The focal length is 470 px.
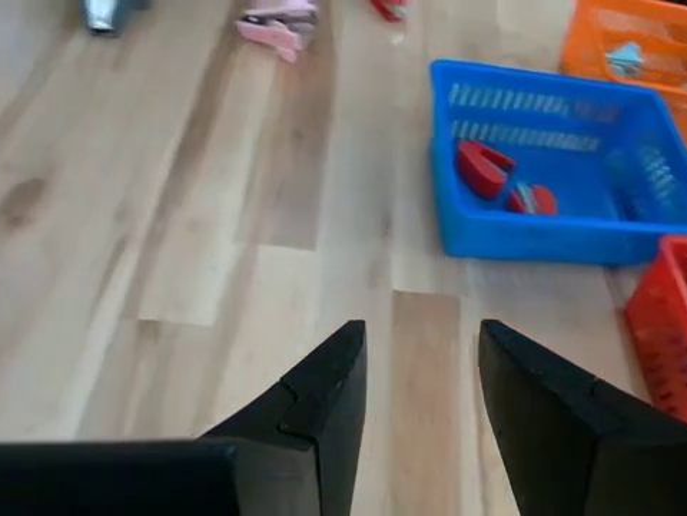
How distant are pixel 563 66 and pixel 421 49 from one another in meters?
0.12

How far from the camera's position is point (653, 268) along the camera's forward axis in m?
0.23

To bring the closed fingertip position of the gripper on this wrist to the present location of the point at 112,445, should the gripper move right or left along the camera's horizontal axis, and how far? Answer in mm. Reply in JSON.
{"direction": "left", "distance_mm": 38}

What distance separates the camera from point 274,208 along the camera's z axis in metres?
0.27

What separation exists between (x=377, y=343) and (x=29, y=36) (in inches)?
11.95

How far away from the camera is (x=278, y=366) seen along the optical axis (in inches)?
8.90

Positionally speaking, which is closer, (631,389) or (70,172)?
(631,389)

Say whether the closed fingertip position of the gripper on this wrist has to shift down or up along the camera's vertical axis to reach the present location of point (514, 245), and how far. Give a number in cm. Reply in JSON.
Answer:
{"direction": "up", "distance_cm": 2.5}

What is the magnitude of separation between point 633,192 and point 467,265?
0.13m

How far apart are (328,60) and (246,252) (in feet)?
0.57

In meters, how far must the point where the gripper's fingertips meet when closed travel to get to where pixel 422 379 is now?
0.13

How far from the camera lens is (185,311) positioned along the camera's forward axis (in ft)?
0.77

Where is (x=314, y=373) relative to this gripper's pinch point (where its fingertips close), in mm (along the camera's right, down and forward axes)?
(-25, 1, -30)

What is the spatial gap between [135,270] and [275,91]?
0.15 meters

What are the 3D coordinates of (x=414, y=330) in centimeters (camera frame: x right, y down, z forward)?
(3.8, 3.8, 24.2)

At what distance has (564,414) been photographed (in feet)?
0.21

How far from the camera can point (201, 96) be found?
1.020 feet

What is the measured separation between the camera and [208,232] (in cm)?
26.0

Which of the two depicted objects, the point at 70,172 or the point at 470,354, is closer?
the point at 470,354

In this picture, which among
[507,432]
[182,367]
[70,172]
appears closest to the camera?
[507,432]

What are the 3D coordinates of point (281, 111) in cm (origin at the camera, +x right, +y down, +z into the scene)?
(-4.1, -9.8, 31.3)

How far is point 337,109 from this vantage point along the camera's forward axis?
1.049 feet

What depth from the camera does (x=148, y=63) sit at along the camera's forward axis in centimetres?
32.1

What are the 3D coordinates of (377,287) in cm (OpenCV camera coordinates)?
(1.9, 1.6, 25.3)

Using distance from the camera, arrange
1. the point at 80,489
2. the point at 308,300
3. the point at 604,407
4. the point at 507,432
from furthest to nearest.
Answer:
the point at 308,300
the point at 507,432
the point at 604,407
the point at 80,489
